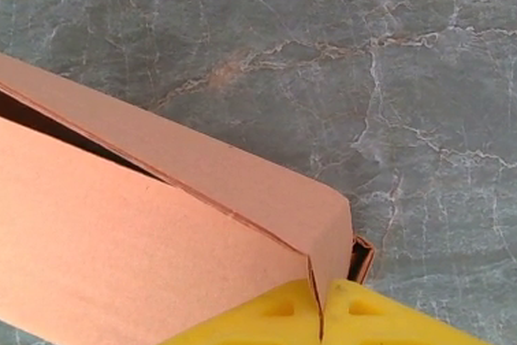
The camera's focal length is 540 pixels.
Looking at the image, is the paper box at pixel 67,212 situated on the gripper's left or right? left
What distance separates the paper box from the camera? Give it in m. 0.10
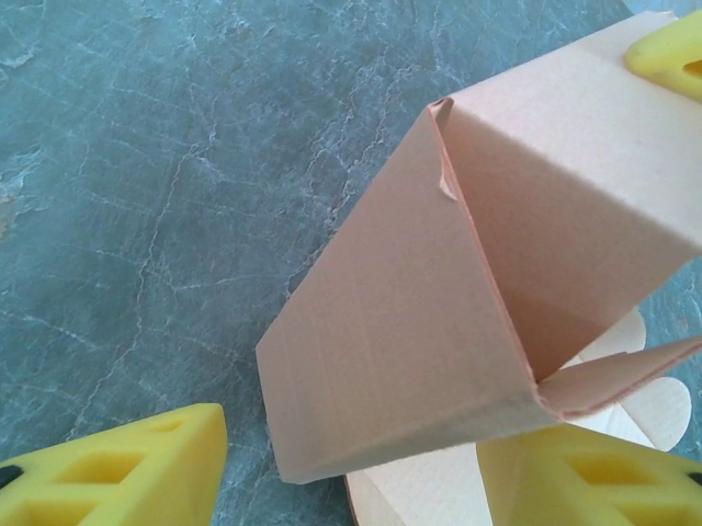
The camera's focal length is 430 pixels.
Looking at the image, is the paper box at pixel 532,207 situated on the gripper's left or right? right
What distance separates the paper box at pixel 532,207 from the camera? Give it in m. 0.07
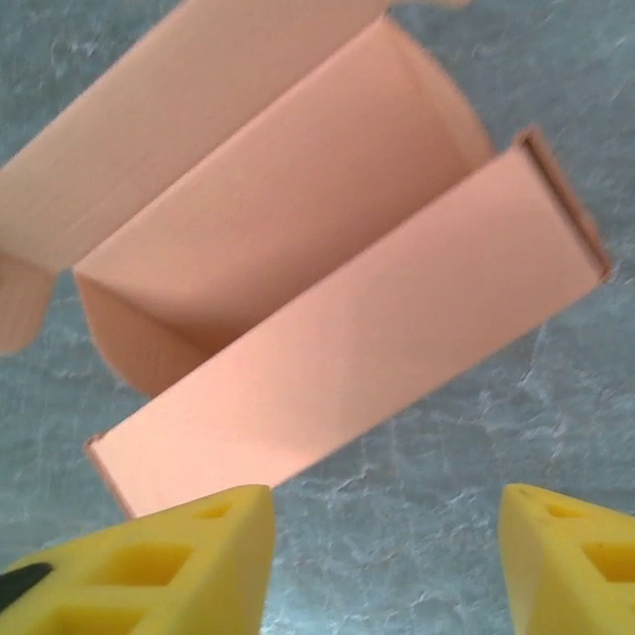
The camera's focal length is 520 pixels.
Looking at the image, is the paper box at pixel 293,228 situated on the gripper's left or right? left
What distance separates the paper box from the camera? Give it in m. 0.19
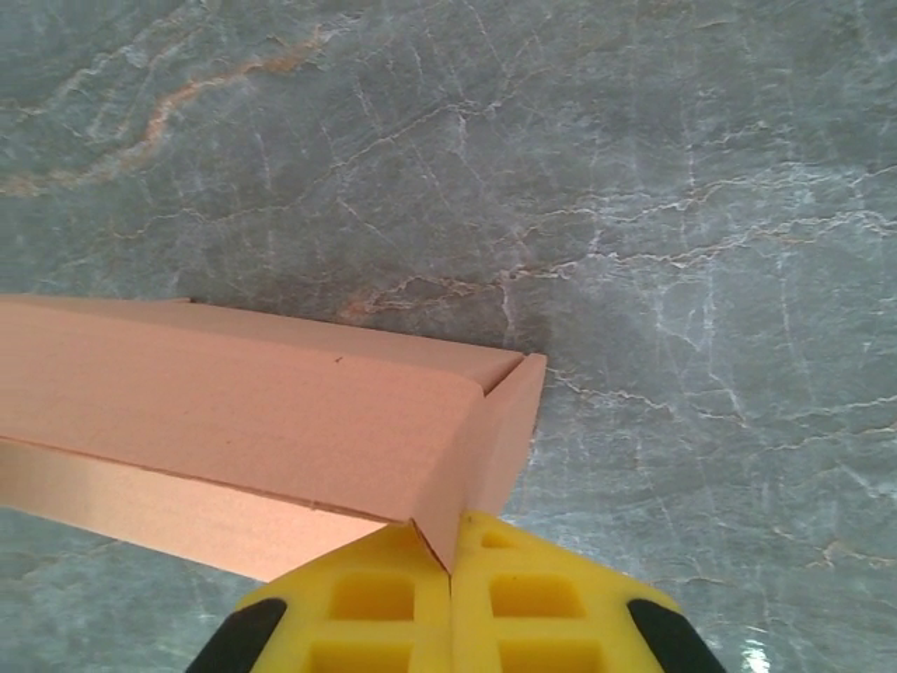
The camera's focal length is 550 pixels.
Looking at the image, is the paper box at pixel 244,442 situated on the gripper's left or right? left
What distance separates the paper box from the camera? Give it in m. 0.08
